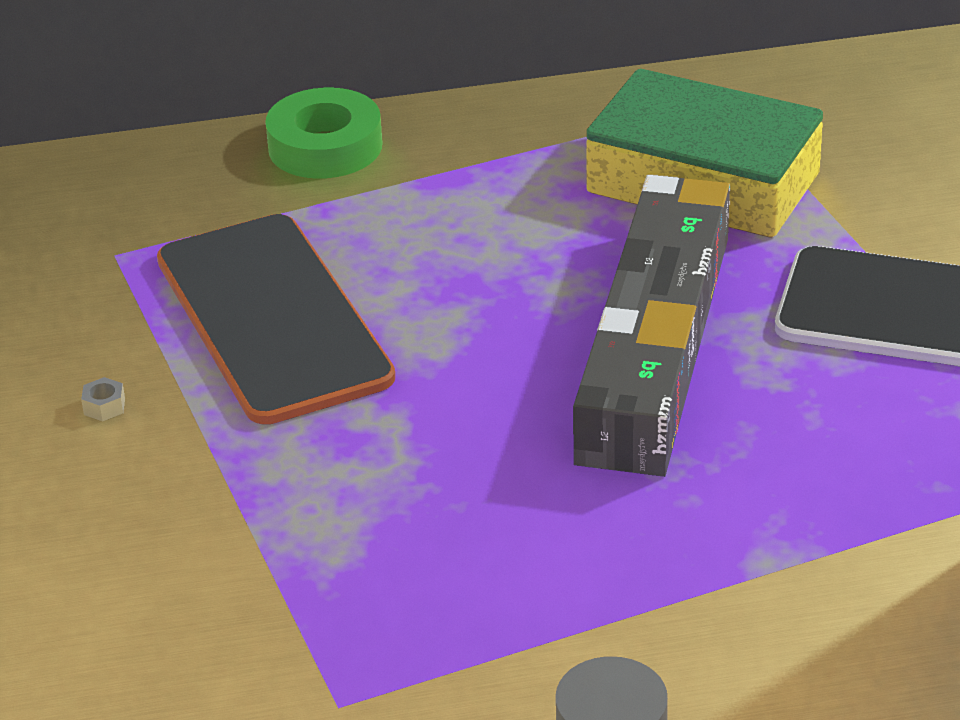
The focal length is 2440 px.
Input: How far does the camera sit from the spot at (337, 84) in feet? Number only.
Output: 5.4
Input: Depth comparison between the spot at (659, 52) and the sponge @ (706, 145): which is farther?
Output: spot at (659, 52)
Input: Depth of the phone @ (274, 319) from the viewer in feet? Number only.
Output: 4.1
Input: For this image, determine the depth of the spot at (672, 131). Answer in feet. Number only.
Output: 4.3
